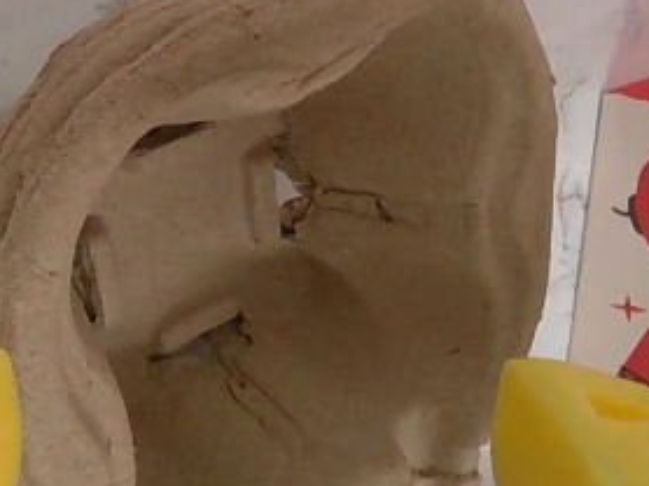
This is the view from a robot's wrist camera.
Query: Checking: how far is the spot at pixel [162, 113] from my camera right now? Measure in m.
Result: 0.107 metres.
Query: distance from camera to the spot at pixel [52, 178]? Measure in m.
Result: 0.104 metres.
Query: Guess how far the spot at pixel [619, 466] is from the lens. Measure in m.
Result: 0.073 metres.
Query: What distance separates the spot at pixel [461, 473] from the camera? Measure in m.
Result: 0.182 metres.
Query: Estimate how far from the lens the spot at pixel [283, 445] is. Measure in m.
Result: 0.174 metres.
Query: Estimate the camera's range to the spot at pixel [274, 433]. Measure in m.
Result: 0.176 metres.
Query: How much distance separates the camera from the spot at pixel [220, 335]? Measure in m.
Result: 0.186 metres.
